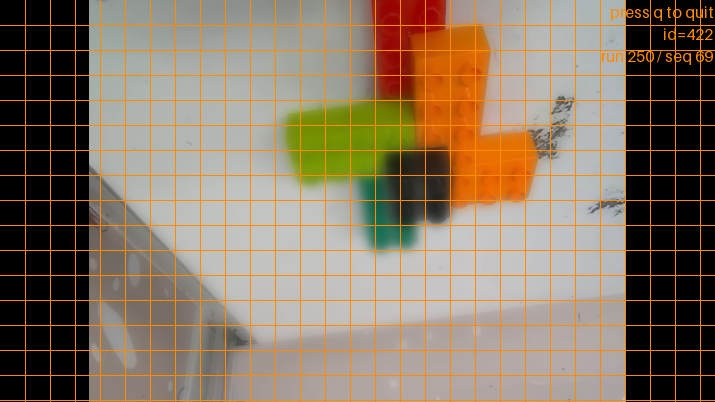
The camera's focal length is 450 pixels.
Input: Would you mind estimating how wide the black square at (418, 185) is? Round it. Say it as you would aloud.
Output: Three centimetres
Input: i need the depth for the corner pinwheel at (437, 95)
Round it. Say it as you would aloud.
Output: Twenty centimetres
